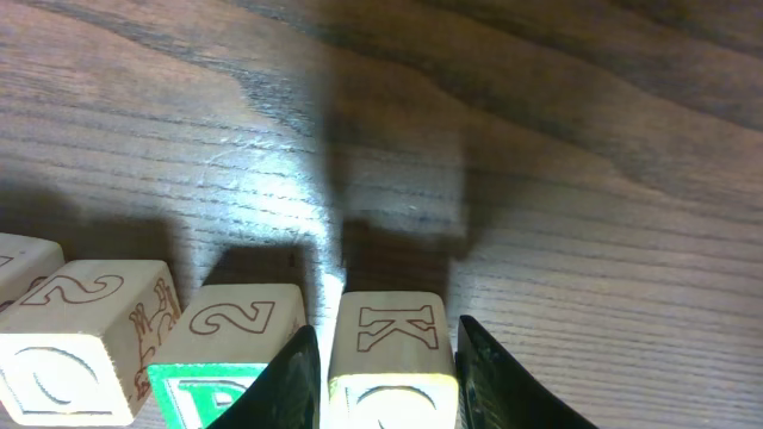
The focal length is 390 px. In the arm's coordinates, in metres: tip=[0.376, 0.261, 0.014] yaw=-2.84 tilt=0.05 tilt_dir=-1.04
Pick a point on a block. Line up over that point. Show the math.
Block: at (394, 385)
Going straight down, the gripper lands at: (376, 354)
Error right in the picture ~ 0.004 m
Error up in the picture ~ -0.001 m
Picture right, in the arm's axes = (cos(yaw), sin(yaw)) = (cos(-2.84), sin(-2.84)) = (-0.955, -0.297)
Picture up, in the arm's axes = (-sin(yaw), cos(yaw)) = (0.297, -0.955)
Move = error right * picture right + error up * picture up = 0.004 * (-0.955, -0.297) + (-0.001) * (0.297, -0.955) = (-0.004, 0.000) m
Goal = tip + move = (0.376, 0.261) + (-0.004, 0.000) = (0.372, 0.261) m
Length of the move = sqrt((-0.004)**2 + 0.000**2) = 0.004 m
Lined up before moving (within 0.02 m)? 0.004 < 0.02, so yes
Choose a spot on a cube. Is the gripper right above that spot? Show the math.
Cube: at (242, 319)
Going straight down, the gripper lands at: (376, 354)
Error right in the picture ~ -0.034 m
Error up in the picture ~ 0.005 m
Picture right, in the arm's axes = (cos(yaw), sin(yaw)) = (cos(-2.84), sin(-2.84)) = (-0.955, -0.297)
Picture up, in the arm's axes = (-sin(yaw), cos(yaw)) = (0.297, -0.955)
Move = error right * picture right + error up * picture up = -0.034 * (-0.955, -0.297) + 0.005 * (0.297, -0.955) = (0.034, 0.005) m
Goal = tip + move = (0.376, 0.261) + (0.034, 0.005) = (0.410, 0.266) m
Length of the move = sqrt(0.034**2 + 0.005**2) = 0.034 m
Lined up (within 0.02 m)? 0.034 >= 0.02, so no
